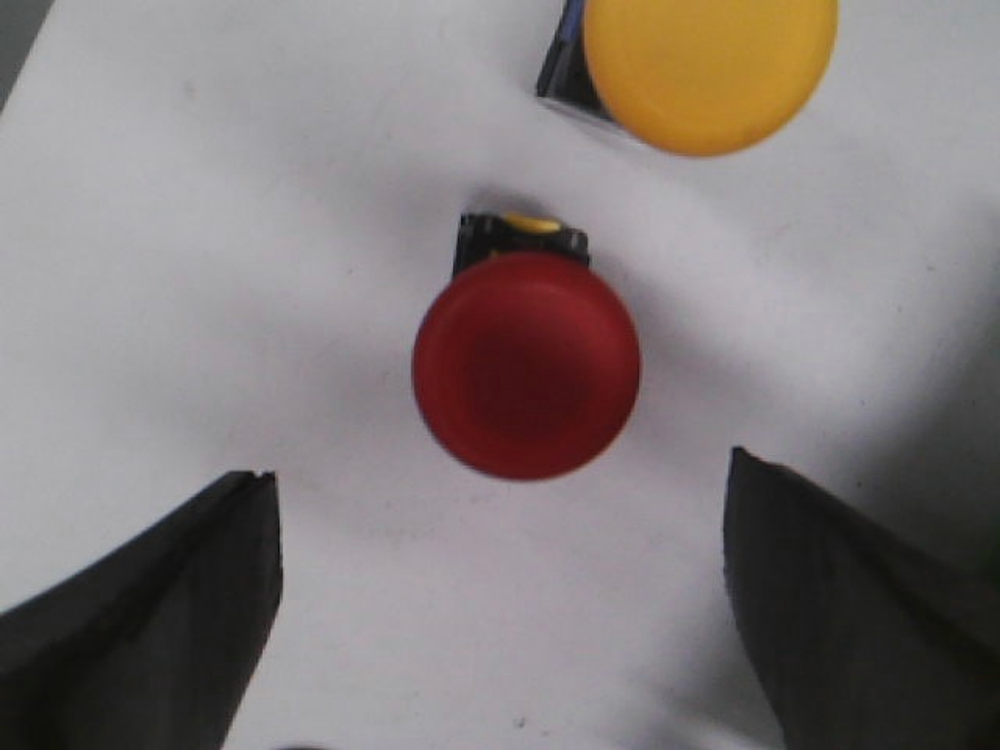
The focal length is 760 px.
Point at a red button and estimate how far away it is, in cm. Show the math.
Location: (525, 364)
Opposite edges: (427, 311), (638, 393)
Size in pixels = √((638 − 427)² + (393 − 311)²) = 226 px
Physical size ≈ 3.8 cm
Depth = focal length × physical size / size in pixels = 760 × 3.8 / 226 = 12.8 cm
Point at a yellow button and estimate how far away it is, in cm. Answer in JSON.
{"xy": [710, 66], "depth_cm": 11.8}
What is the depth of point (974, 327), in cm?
20.7
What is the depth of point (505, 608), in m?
0.222
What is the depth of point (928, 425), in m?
0.213
